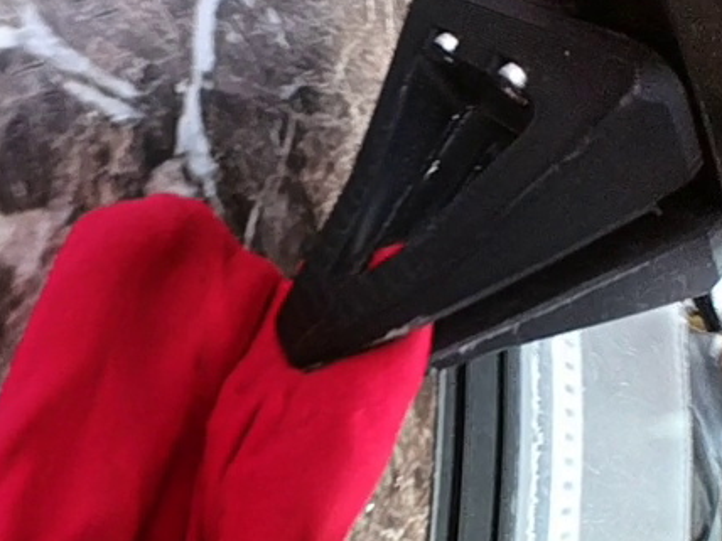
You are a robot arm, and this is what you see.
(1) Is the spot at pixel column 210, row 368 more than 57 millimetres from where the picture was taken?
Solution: Yes
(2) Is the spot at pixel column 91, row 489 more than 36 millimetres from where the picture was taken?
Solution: Yes
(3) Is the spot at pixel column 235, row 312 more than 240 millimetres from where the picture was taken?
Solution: No
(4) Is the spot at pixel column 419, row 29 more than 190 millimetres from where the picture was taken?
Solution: No
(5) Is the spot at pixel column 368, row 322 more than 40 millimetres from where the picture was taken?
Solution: Yes
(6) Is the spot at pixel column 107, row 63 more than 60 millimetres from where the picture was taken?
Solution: Yes
